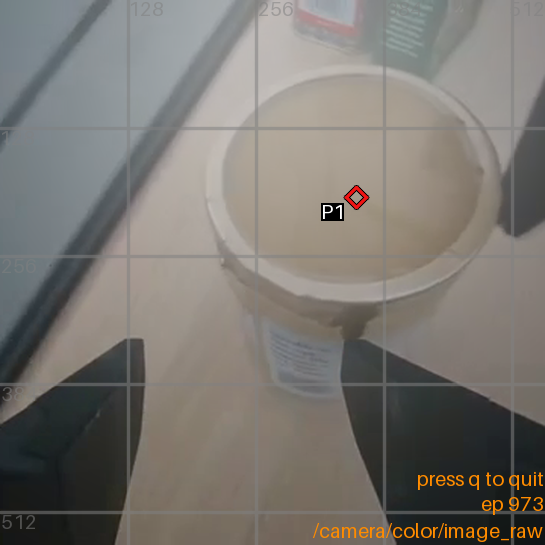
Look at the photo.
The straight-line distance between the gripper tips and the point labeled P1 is 4.3 cm.
